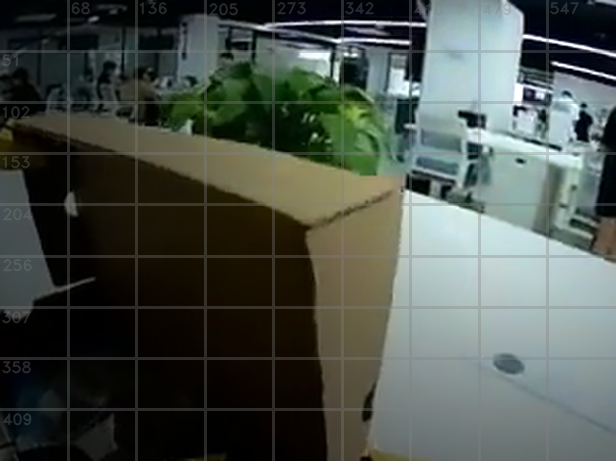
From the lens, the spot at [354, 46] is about 5.86 m away.
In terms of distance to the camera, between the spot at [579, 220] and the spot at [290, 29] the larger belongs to the spot at [290, 29].
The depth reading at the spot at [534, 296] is 0.62 m.
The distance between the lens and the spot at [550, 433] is 0.34 m.
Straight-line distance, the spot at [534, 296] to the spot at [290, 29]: 6.11 m.
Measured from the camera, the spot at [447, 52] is 5.20 m away.
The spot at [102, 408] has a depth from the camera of 0.26 m.
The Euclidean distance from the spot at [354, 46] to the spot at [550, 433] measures 6.23 m.
